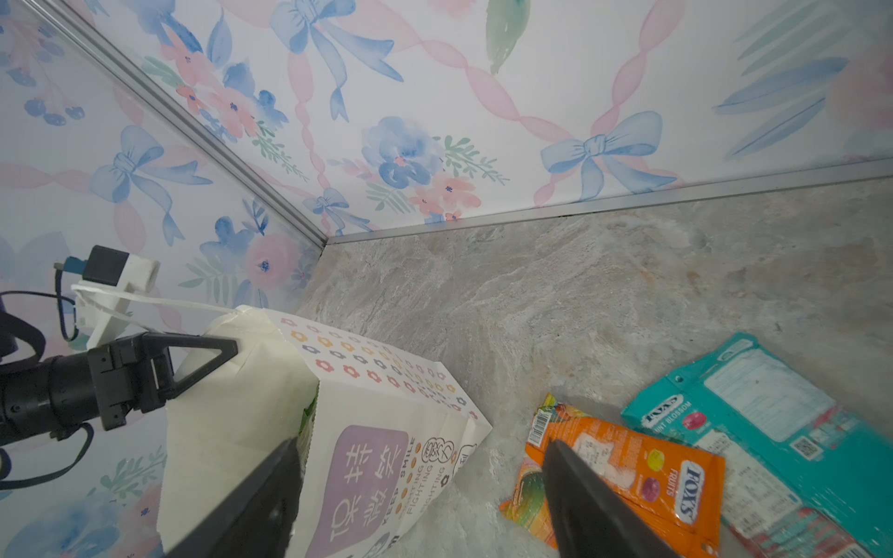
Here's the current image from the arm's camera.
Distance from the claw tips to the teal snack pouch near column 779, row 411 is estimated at 13.6 in.
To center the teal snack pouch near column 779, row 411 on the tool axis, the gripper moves 11.6 in right and 4.8 in down.
